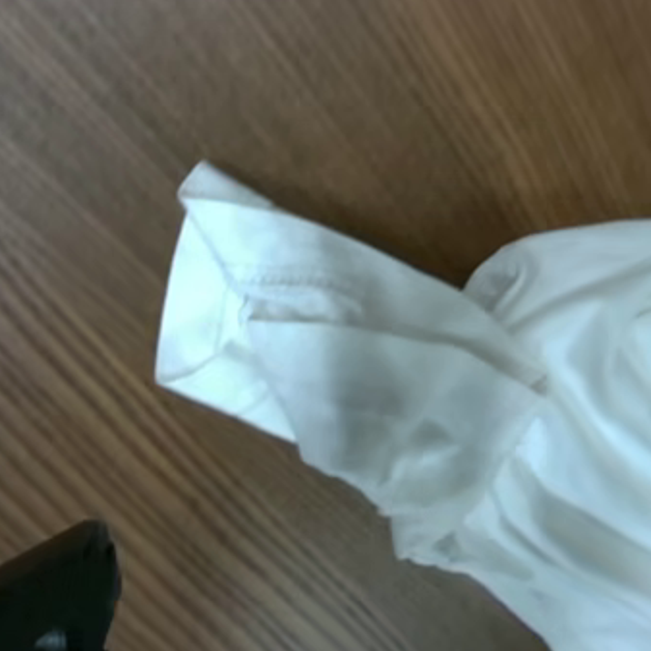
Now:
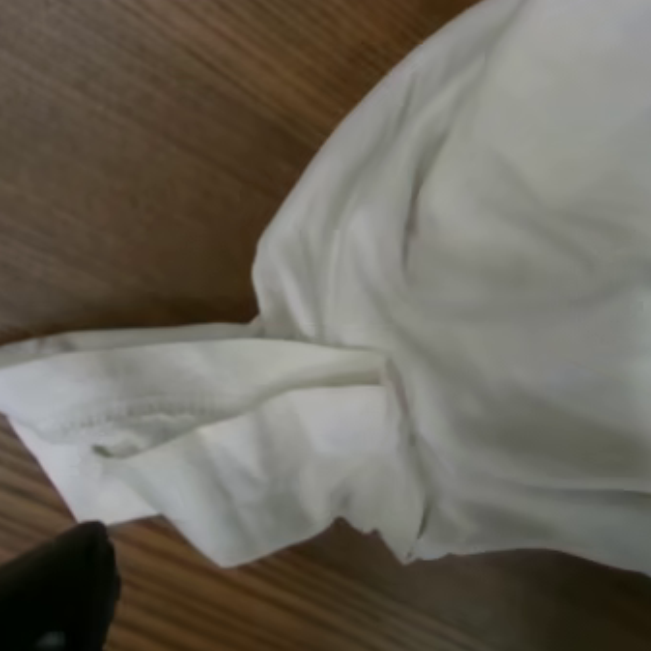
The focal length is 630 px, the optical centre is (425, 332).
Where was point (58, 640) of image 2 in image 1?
on the gripper
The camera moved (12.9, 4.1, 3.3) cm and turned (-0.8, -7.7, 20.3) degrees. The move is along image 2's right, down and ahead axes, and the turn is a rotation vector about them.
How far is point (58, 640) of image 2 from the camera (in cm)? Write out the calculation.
Same point in image 1: it moves with the camera, so can't triangulate
Depth ~ 8.2 cm
